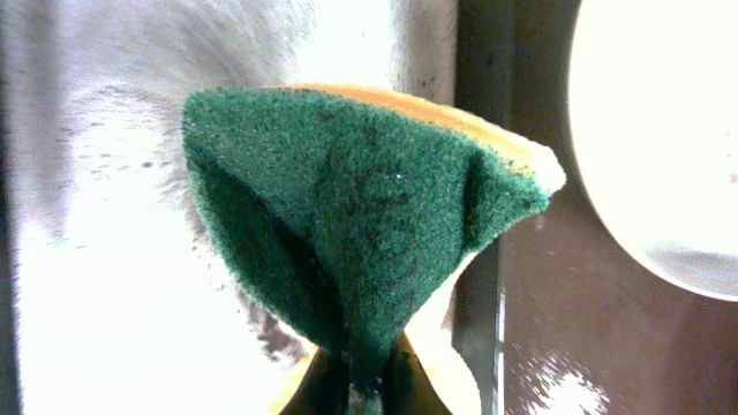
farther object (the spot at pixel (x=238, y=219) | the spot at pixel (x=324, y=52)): the spot at pixel (x=324, y=52)
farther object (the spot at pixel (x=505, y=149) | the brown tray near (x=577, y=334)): the brown tray near (x=577, y=334)
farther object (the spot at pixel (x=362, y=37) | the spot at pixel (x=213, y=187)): the spot at pixel (x=362, y=37)
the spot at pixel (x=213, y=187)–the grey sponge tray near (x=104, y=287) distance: 10 centimeters
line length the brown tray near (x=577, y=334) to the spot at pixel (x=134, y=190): 19 centimeters
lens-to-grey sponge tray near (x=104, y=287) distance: 14 centimeters
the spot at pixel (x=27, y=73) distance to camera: 13 centimeters
